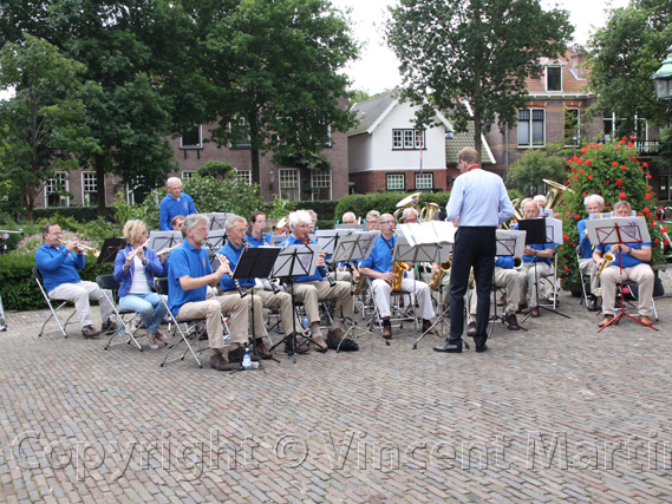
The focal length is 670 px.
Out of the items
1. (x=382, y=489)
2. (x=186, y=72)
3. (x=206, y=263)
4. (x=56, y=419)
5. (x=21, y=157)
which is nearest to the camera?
(x=382, y=489)

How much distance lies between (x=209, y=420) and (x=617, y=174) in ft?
28.1

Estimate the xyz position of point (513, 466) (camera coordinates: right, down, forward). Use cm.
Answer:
(109, 132, 410)

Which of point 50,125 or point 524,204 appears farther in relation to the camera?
point 50,125

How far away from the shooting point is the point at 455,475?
401 cm

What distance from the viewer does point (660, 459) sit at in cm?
415

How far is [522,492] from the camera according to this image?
12.2 feet

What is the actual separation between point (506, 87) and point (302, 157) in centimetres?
1143

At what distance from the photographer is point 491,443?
4518 mm

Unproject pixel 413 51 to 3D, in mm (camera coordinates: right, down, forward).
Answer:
(3768, -9697, 32379)

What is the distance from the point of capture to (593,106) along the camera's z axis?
36.0 meters

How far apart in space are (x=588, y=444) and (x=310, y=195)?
38389mm

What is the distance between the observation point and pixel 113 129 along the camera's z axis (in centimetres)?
2607

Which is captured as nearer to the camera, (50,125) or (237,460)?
(237,460)

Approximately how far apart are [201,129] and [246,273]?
112 feet

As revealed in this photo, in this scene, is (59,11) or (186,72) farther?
(186,72)

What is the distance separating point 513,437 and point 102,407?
336cm

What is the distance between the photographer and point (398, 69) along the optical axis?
109ft

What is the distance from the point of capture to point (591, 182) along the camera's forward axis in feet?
36.8

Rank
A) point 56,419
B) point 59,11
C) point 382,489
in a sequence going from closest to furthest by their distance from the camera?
1. point 382,489
2. point 56,419
3. point 59,11

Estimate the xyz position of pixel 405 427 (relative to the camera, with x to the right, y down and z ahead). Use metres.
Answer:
(0.51, 1.29, 4.90)

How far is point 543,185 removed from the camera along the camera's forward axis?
125 ft

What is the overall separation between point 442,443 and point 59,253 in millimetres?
6609
